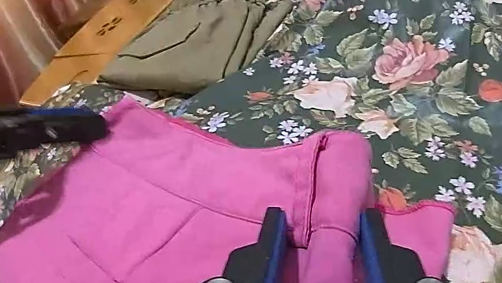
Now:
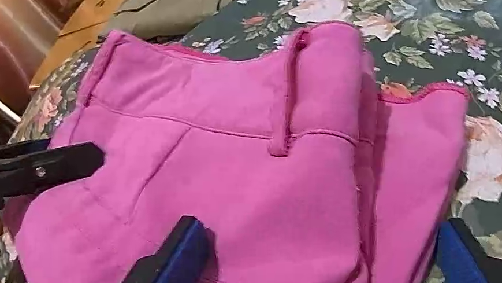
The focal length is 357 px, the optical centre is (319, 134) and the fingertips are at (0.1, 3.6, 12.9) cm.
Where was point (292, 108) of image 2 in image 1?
[311, 207]
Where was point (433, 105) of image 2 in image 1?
[424, 220]
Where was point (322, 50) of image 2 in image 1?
[338, 157]
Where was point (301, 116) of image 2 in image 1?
[316, 213]
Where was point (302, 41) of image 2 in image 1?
[322, 144]
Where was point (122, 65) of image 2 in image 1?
[132, 130]
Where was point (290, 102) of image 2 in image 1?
[311, 202]
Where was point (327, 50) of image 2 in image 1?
[342, 158]
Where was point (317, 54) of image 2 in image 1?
[333, 160]
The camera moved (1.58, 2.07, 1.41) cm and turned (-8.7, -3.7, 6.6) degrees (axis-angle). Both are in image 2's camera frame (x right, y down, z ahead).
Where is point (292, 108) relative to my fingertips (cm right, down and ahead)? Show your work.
Match in image 1: (311, 207)
Lens distortion: small
Corrected for the turn = (311, 207) rotated by (8.7, 3.7, -6.6) degrees = (339, 151)
Shift in x = 339 - 292 = 47 px
Pixels from centre = 339 - 319 = 20 px
Depth = (focal length * move right - pixels from centre * move ahead) / shift = (357 * 1.58 - 20 * 1.41) / 47 = (564.06 - 28.2) / 47 = 535.86 / 47 = 11.4 cm
Right of the camera = (x - centre x) * depth / focal length = (292 - 319) * 11.4 / 357 = -0.9 cm
Down from the camera = (y - centre y) * depth / focal length = (108 - 134) * 11.4 / 357 = -0.8 cm
From the fingertips = (right, down, depth) - fingertips = (-0.9, -0.8, 11.4) - (0.1, 3.6, 12.9) = (-1.0, -4.4, -1.5) cm
Would the fingertips close on that exact spot? no
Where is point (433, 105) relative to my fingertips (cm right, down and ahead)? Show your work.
Match in image 1: (424, 220)
Lens distortion: too large to triangulate
Estimated depth ~ 14.2 cm
Right of the camera ~ 4.7 cm
Down from the camera ~ -1.2 cm
From the fingertips = (right, down, depth) - fingertips = (4.7, -1.2, 14.2) - (0.1, 3.6, 12.9) = (4.6, -4.8, 1.3) cm
Would the fingertips close on that exact spot? no
